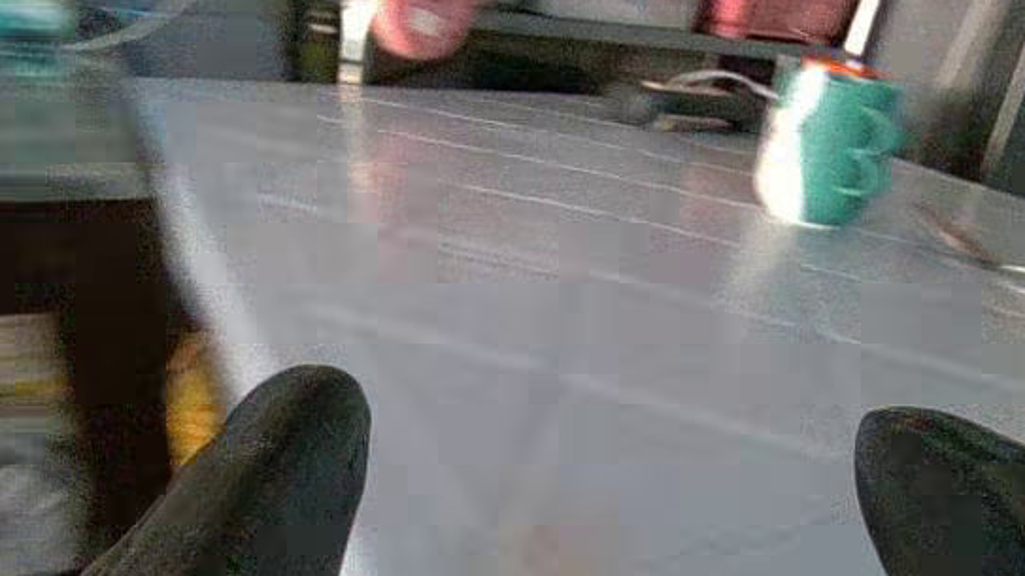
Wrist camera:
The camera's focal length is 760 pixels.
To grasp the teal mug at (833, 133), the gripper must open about 8 centimetres.
